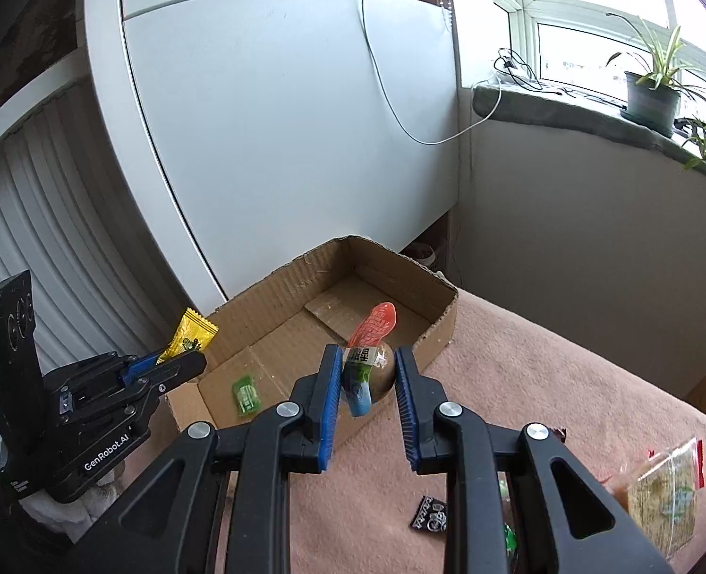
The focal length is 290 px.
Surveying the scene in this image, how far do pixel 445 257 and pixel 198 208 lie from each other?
28.63 inches

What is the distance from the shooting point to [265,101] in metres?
0.277

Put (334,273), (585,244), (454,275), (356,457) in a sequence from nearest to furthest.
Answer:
(356,457) < (334,273) < (585,244) < (454,275)

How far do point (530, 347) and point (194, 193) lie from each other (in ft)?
1.273

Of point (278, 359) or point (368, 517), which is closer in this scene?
point (368, 517)

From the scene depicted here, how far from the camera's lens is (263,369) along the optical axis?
0.287 m

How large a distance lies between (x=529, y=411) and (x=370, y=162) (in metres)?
0.416

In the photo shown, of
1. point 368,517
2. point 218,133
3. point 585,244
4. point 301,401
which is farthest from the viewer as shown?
point 585,244

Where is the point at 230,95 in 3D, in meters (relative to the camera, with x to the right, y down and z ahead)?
(-0.135, -0.205, 0.244)

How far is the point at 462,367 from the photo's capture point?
0.257 metres

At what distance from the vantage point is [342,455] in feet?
0.705

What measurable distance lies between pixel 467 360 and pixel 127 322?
49.0 centimetres

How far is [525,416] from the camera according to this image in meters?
0.205

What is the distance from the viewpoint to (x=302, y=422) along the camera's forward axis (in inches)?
3.04

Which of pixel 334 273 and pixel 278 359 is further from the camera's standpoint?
pixel 334 273

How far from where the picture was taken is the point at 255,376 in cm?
28.0

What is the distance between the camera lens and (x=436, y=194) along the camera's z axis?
0.638 meters

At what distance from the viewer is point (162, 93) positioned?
0.189 meters

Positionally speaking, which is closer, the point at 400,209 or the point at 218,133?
the point at 218,133

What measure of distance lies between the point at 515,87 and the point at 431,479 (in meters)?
0.778

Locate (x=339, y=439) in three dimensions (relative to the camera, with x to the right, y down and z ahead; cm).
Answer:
(-1.1, 11.9, 20.6)

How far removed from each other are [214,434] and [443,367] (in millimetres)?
236

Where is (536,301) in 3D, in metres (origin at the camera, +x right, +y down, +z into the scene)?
(0.514, 0.044, 0.702)
